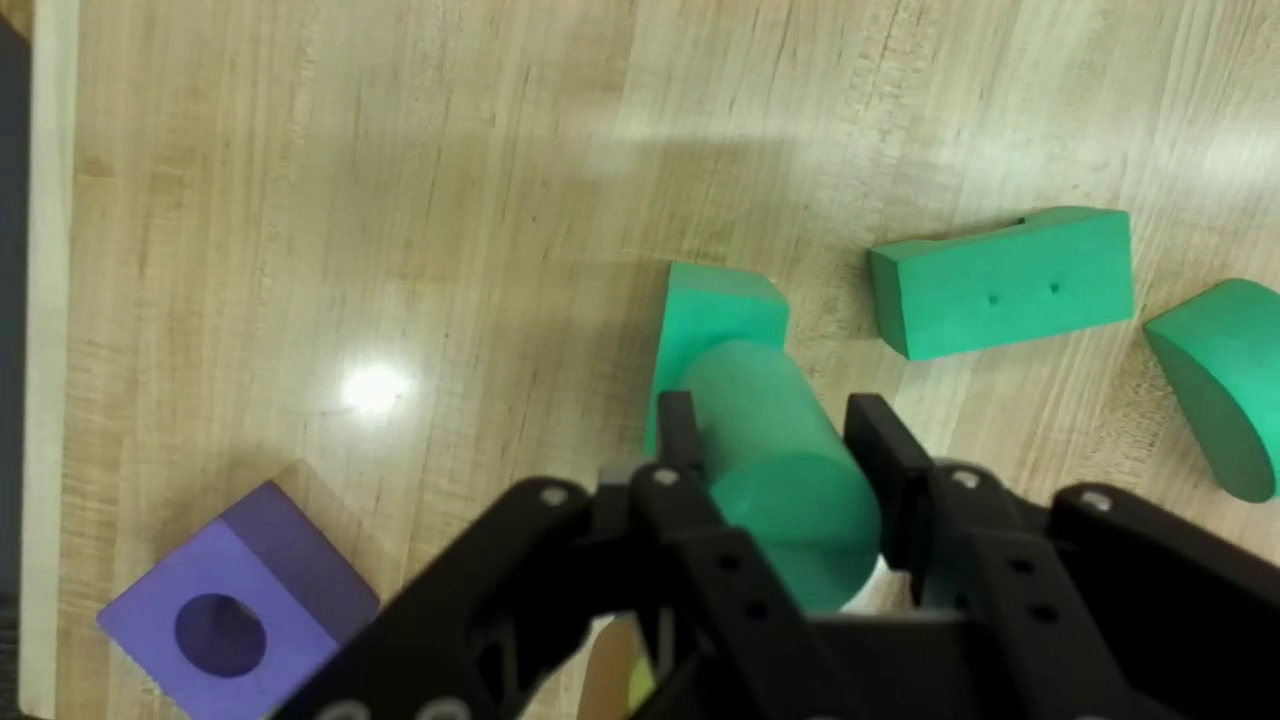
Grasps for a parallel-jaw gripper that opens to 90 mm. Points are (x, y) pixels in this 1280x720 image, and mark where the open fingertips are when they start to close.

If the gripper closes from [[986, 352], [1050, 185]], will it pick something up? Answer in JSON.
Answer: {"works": true}

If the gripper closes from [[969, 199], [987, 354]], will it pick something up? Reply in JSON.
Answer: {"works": true}

